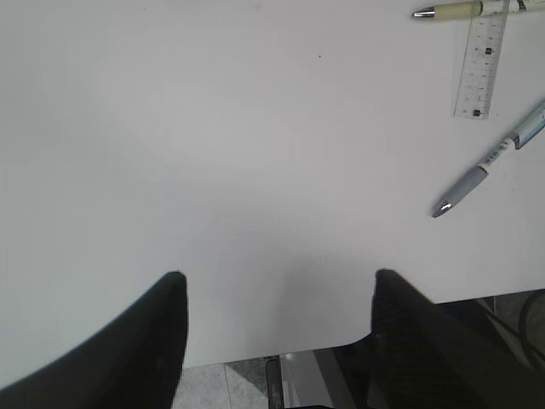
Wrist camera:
To push the grey pen at pixel column 534, row 123 toward the beige pen at pixel column 432, row 13, which side of the grey pen at pixel column 534, row 123 does my hand go on, right or left, from the camera's view?
right
If this photo were rotated 90 degrees counterclockwise, would the grey pen at pixel column 534, row 123 end up above or below the beige pen at pixel column 432, row 13?
above
